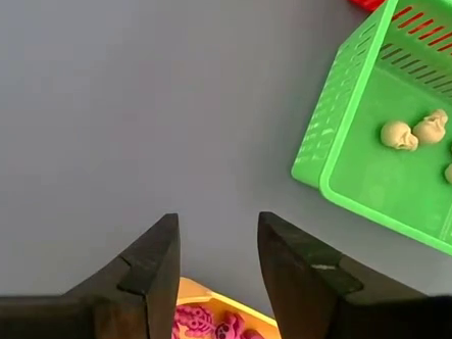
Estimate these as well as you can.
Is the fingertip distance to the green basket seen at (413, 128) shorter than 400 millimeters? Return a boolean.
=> true
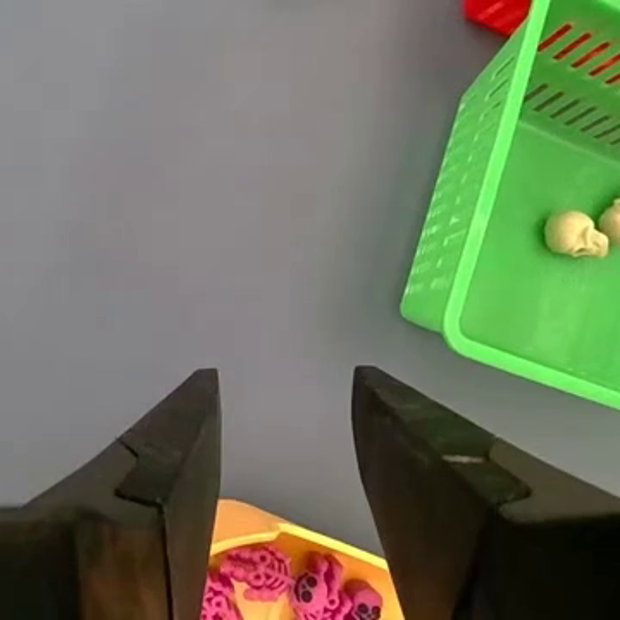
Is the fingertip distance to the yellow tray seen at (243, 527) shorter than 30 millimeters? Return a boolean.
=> false
